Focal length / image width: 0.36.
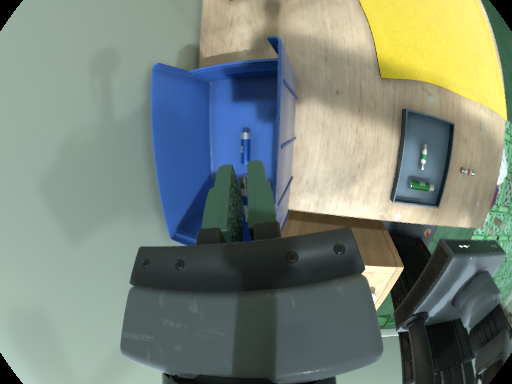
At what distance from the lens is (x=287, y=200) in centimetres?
26.6

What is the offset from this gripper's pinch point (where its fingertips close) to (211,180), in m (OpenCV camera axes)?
(-0.072, -0.014, 0.191)

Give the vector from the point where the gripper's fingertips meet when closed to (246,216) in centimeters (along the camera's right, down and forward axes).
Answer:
(0.1, 2.6, 1.1)

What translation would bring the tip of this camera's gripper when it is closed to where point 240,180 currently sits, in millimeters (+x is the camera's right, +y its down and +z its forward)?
(-3, -2, 1)

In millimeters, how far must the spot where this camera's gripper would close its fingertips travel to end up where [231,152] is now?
174

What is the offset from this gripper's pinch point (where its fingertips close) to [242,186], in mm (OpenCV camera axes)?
(-2, 2, 2)

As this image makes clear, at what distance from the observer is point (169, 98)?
7.53 inches

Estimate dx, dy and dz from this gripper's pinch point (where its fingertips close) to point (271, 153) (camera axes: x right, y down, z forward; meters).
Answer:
(0.032, -0.052, 0.140)

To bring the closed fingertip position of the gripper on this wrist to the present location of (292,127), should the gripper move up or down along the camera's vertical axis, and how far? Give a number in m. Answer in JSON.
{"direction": "up", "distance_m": 0.076}

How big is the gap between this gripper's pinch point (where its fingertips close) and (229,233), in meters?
0.053

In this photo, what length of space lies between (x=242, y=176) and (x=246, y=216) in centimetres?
3.3

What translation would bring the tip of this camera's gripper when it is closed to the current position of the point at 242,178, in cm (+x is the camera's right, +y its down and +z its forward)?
(-0.2, -0.3, -0.1)

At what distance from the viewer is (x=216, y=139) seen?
11.51 inches

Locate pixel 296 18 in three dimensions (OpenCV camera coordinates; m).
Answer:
(0.061, -0.261, 0.180)

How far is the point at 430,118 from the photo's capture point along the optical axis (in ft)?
0.539

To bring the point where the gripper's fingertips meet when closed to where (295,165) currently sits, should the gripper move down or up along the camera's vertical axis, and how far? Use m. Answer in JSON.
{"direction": "up", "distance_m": 0.034}

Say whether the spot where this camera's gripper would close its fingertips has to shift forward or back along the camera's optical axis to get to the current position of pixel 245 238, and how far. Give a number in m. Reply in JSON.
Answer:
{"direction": "forward", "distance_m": 0.117}

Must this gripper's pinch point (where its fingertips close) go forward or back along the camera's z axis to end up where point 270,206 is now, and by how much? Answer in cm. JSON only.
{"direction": "back", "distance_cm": 4.4}
